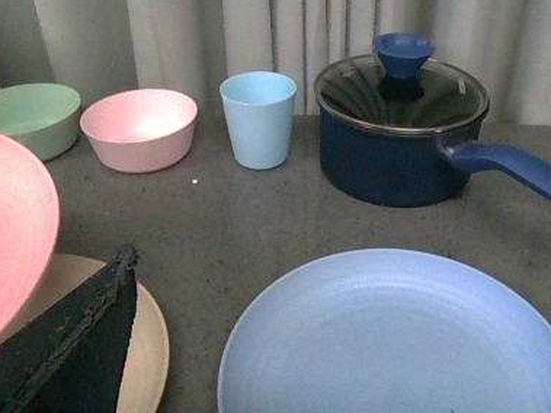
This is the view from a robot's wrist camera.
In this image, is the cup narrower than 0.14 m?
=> yes
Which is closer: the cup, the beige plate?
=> the beige plate
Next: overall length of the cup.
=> 0.108 m
